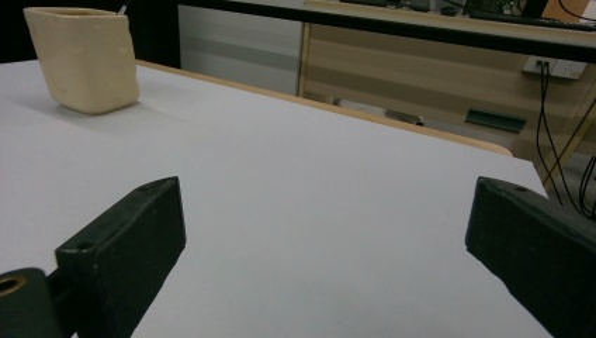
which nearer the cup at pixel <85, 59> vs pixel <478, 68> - the cup at pixel <85, 59>
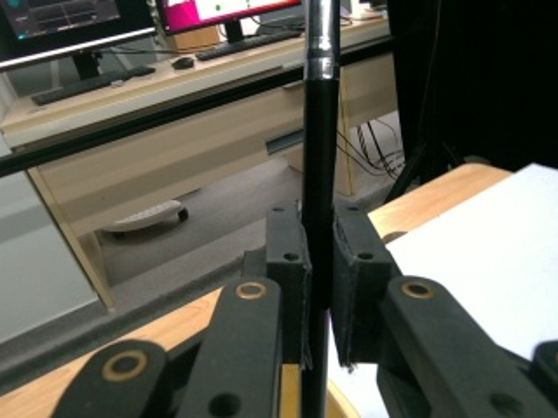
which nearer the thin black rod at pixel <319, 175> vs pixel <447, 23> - the thin black rod at pixel <319, 175>
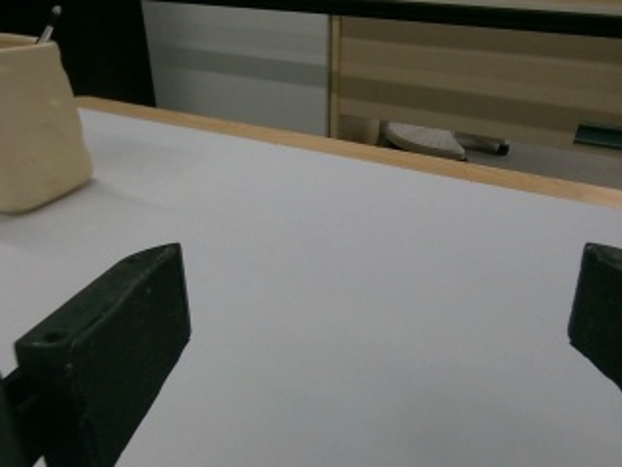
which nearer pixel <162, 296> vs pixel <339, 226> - pixel <162, 296>
